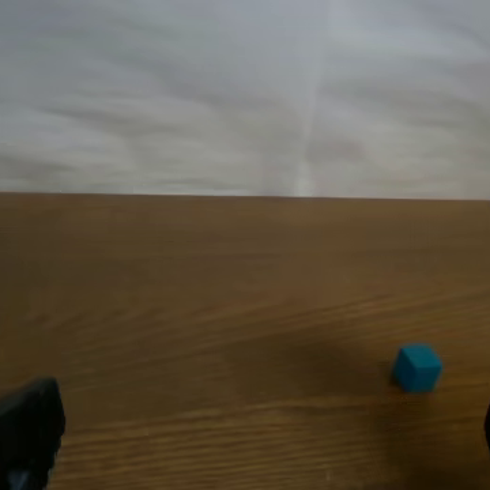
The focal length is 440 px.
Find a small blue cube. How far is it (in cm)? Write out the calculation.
Pixel: (418, 368)
Edges: (392, 368), (441, 368)
Size in pixels = 441 - 392 = 49 px
Actual size ≈ 3.9 cm
Distance from the camera = focal length · actual size / size in pixels = 440 · 3.9 / 49 = 35.0 cm
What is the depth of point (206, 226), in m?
0.566
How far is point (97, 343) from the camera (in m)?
0.359
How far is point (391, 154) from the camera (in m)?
0.703
